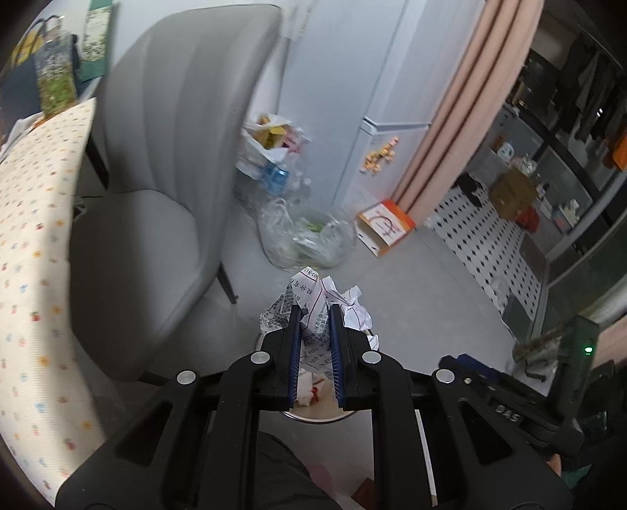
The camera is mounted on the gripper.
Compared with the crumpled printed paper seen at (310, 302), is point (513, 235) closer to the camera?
no

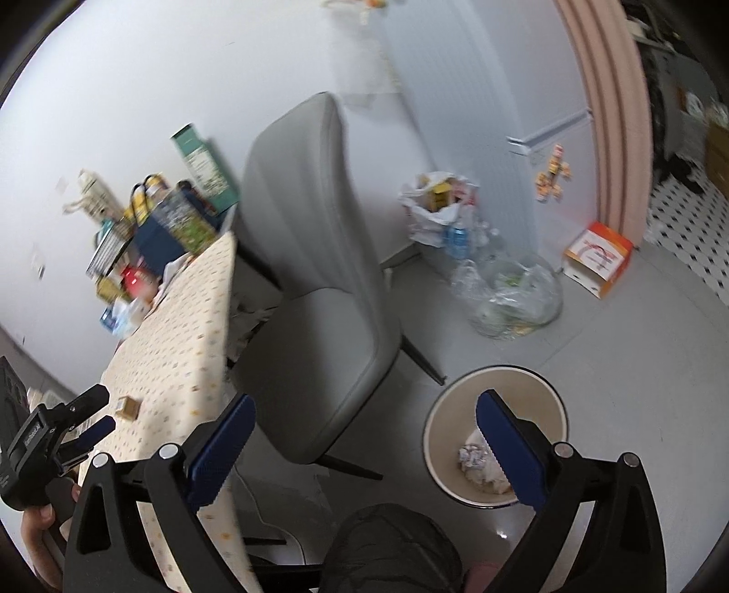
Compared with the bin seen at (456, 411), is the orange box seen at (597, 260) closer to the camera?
no

